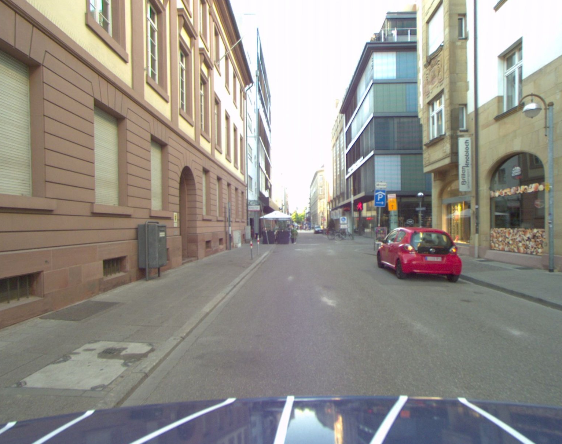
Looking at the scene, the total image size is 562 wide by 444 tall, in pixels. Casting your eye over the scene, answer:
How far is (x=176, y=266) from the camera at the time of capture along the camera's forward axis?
1144 cm

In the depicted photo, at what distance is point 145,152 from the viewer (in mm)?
9351

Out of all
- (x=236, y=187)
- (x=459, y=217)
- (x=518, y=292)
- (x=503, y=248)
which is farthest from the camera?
(x=236, y=187)

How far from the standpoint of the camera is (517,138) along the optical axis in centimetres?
1053

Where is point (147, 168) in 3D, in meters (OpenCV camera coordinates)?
(-3.69, -1.48, 9.45)

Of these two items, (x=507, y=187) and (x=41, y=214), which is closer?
(x=41, y=214)

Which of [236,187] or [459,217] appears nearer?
[459,217]

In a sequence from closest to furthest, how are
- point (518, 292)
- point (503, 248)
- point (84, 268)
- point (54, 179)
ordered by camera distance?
point (54, 179), point (84, 268), point (518, 292), point (503, 248)

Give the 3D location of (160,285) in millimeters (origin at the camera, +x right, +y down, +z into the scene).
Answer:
(-3113, 1652, 8745)

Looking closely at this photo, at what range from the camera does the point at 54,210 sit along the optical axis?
5.85 m

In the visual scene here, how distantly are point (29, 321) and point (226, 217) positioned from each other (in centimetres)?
1493

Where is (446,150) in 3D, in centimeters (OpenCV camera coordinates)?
(709, -303, 1405)

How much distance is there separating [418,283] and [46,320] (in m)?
8.43

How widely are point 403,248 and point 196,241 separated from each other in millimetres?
8449

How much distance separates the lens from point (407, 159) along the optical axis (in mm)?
28740

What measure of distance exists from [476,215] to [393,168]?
647 inches

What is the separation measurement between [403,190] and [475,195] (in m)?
16.0

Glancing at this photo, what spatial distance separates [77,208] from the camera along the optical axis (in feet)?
21.2

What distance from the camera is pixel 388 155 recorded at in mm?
28841

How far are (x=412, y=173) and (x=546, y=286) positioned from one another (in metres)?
22.2

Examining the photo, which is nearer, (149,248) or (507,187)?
(149,248)

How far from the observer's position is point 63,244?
19.9 ft

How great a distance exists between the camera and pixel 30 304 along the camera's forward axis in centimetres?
534
